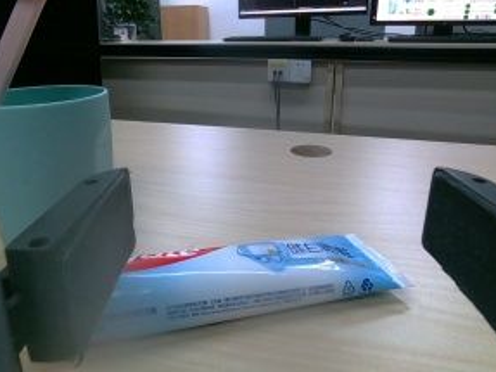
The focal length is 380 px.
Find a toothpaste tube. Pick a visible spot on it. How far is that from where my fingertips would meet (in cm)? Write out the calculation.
Where the fingertips would meet: at (276, 185), depth ≈ 11.2 cm
Toothpaste tube: at (184, 289), depth ≈ 17.3 cm
Ahead = object depth − fingertip depth = 17.3 − 11.2 = 6.1 cm
Right of the fingertips ≈ -3.8 cm
Down from the fingertips ≈ 5.2 cm
Distance = √(ahead² + right² + down²) = √(6.1² + (-3.8)² + 5.2²) = 8.9 cm
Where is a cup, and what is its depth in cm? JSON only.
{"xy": [37, 137], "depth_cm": 20.5}
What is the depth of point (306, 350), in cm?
17.0
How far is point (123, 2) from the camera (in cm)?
228.8
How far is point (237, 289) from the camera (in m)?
0.179
